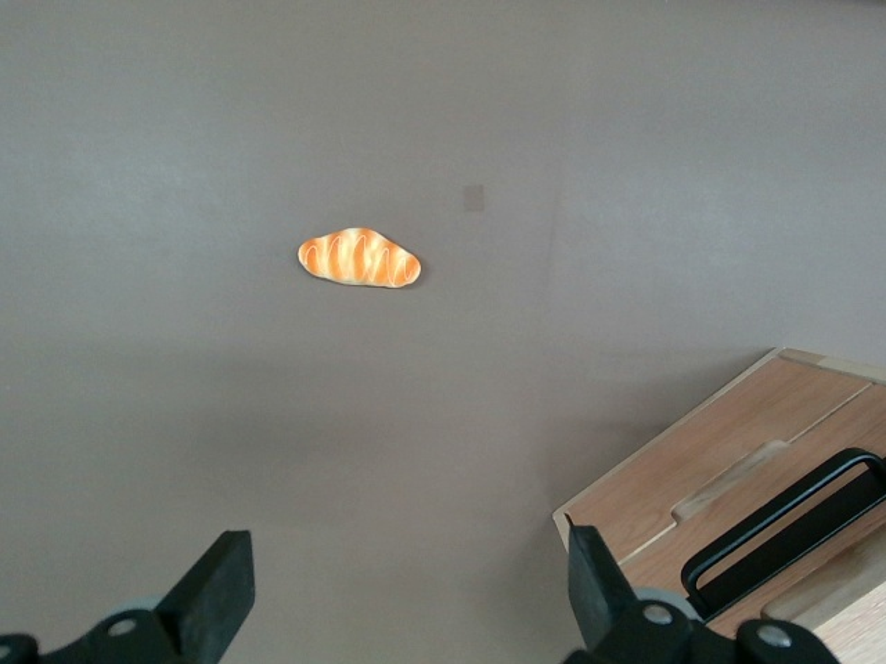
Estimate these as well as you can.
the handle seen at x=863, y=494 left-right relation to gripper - Right.
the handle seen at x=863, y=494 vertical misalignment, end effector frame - 94 mm down.
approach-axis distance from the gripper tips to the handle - 204 mm.
